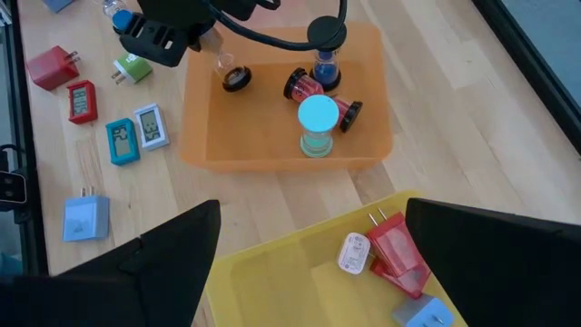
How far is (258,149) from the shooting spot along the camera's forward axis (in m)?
0.416

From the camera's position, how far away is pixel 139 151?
428 mm

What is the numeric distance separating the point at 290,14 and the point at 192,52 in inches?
7.18

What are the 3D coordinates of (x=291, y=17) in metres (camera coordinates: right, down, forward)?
(0.006, -0.234, 0.475)

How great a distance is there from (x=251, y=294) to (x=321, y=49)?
30.6cm

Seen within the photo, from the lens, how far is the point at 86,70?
475 mm

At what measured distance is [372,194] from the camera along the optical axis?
388mm

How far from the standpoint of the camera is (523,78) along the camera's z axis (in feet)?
1.365

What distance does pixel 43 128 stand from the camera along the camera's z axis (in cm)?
45.1

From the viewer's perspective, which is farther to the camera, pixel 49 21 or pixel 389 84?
pixel 49 21

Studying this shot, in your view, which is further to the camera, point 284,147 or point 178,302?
point 284,147

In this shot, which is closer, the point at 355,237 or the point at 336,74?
the point at 355,237

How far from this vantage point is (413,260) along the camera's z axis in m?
0.309

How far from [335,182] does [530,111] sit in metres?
0.288

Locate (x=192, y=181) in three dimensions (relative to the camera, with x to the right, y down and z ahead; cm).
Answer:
(-13.2, 2.6, 41.0)

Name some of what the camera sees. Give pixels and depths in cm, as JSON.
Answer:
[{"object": "white plug", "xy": [353, 253], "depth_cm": 32.5}, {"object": "green plug", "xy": [134, 67], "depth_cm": 43.6}, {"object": "yellow tray", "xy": [271, 272], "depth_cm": 36.8}, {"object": "teal timer", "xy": [317, 123], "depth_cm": 31.6}]

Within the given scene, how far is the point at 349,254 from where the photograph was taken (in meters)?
0.325

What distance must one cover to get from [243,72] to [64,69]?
0.934ft
